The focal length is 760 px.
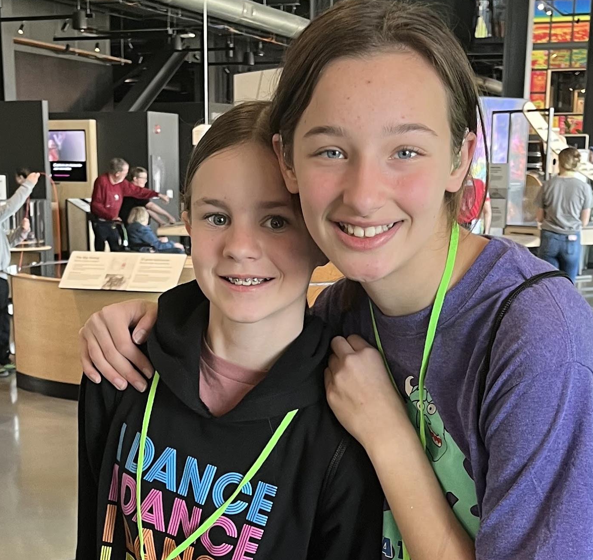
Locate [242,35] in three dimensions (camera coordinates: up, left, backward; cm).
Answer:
(609, 135, -1889)

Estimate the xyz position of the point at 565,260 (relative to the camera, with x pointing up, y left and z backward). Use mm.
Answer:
(217, -2997, -8437)

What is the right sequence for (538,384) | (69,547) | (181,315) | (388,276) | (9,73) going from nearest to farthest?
1. (538,384)
2. (388,276)
3. (181,315)
4. (69,547)
5. (9,73)

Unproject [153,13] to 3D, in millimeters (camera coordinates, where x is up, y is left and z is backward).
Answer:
(5700, 3049, -16196)

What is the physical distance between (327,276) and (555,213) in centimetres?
393

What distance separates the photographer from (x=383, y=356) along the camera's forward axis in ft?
4.15

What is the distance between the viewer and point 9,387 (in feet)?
20.0

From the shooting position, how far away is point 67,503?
4.05m

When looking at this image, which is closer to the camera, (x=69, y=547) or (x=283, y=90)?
(x=283, y=90)

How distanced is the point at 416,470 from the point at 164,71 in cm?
1849

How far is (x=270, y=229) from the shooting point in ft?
3.92

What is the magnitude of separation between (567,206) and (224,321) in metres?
7.52

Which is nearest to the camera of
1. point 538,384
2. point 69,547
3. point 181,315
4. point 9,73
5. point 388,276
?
point 538,384

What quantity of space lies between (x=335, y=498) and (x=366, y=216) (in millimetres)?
458

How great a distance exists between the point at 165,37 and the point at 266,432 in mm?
18517

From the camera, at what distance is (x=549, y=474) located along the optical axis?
3.12 ft

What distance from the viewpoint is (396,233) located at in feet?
3.48

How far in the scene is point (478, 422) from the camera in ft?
3.38

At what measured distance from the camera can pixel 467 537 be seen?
110 centimetres

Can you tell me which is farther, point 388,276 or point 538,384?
point 388,276

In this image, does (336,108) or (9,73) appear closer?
(336,108)

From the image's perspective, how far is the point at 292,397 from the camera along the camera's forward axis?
3.98 feet

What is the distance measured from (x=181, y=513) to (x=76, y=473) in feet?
11.3
